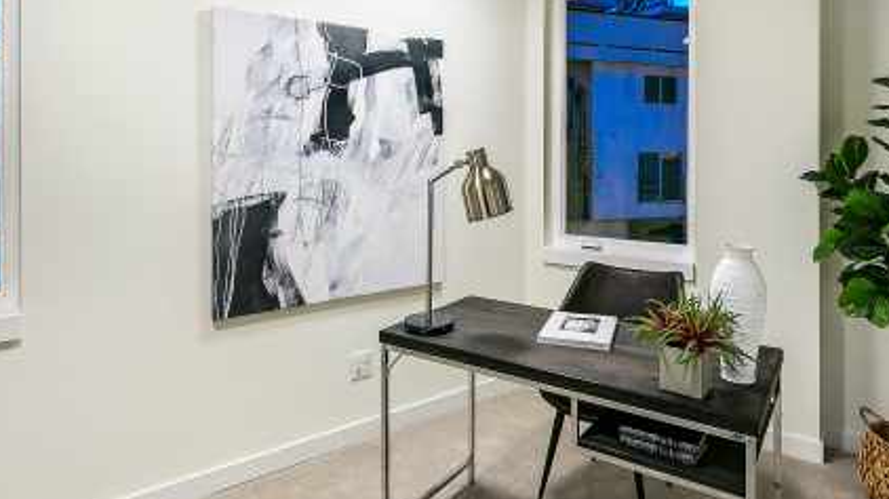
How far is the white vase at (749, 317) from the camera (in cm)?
175.1
